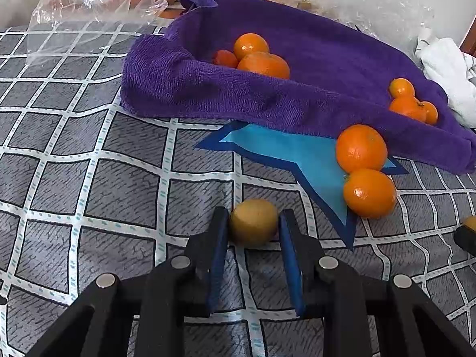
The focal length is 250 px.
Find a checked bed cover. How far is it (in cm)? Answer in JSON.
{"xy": [54, 155], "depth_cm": 11.6}
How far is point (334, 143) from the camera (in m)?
0.185
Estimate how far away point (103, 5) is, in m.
0.207
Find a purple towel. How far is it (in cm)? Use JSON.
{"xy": [317, 66], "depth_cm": 25.9}
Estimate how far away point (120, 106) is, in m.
0.144
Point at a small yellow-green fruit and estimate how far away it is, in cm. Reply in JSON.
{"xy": [253, 229], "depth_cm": 10.8}
